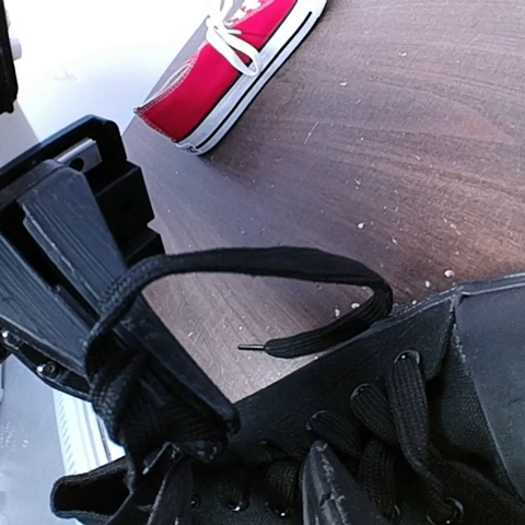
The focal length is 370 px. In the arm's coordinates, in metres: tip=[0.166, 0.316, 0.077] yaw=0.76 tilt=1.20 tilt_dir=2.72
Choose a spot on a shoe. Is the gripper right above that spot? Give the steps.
Shoe: at (208, 93)
Going straight down, the gripper lands at: (279, 460)
Gap right in the picture ~ -0.053 m
Gap up in the picture ~ 0.279 m
Picture right, in the arm's axes = (cos(yaw), sin(yaw)) = (cos(0.76), sin(0.76)) = (0.725, 0.689)
Picture up, in the arm's axes = (-sin(yaw), cos(yaw)) = (-0.689, 0.725)
Move = gap right * picture right + gap up * picture up = -0.053 * (0.725, 0.689) + 0.279 * (-0.689, 0.725) = (-0.231, 0.166) m
New position = tip + move = (0.166, 0.316) + (-0.231, 0.166) = (-0.065, 0.482) m
Distance to move = sqrt((-0.231)**2 + 0.166**2) = 0.284 m
Lined up (within 0.02 m)? 0.284 >= 0.02, so no
